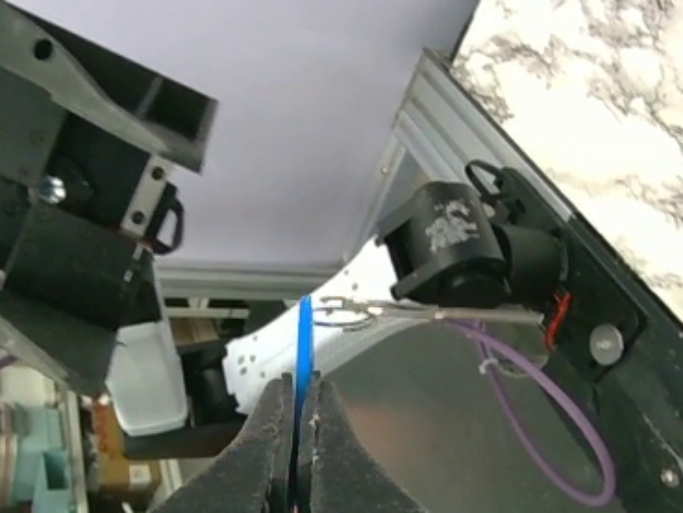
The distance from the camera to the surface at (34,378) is 2421mm.
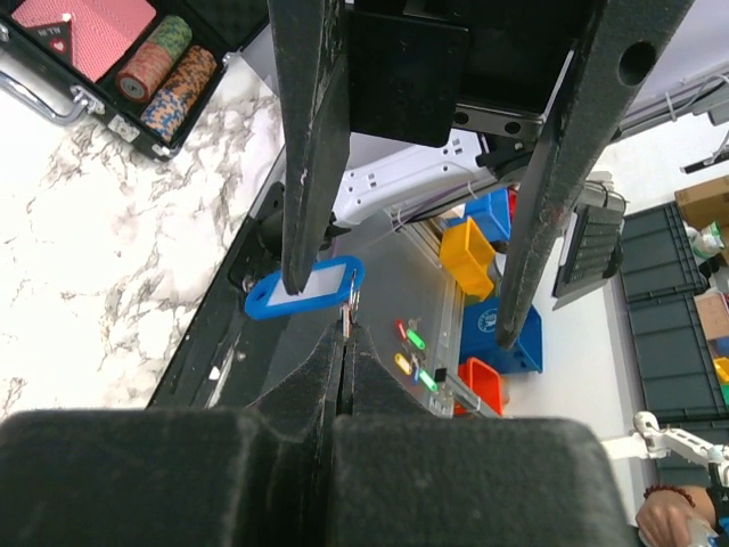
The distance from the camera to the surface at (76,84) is 460mm.
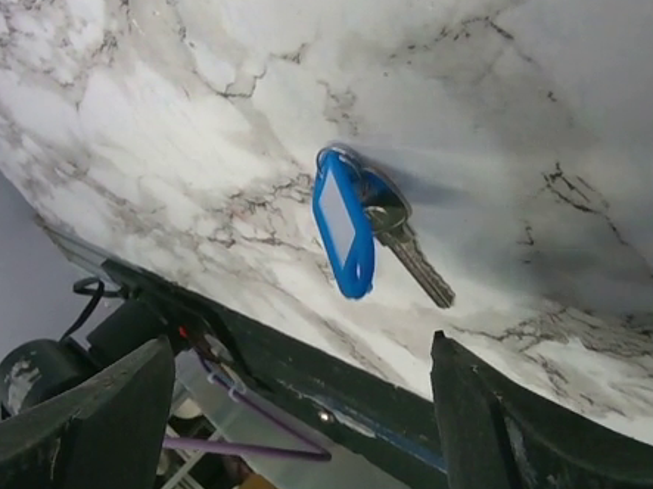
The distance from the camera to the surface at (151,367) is 125mm.
